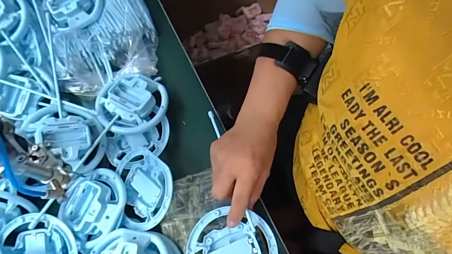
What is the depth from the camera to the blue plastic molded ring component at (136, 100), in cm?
44.0
